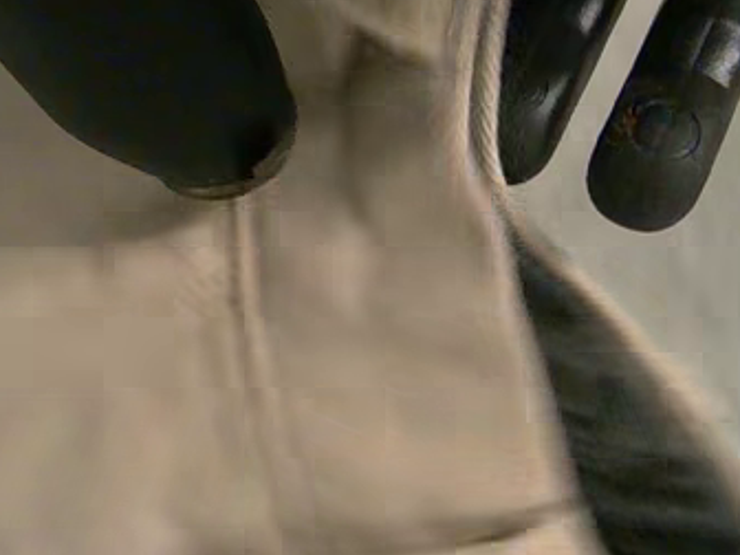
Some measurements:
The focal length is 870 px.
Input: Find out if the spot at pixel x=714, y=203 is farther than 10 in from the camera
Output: yes
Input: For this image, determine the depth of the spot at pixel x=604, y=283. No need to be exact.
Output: Roughly 64 cm from the viewpoint.
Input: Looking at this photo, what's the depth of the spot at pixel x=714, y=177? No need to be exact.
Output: Close to 61 cm.
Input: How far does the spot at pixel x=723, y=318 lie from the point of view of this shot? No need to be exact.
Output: 60 cm.
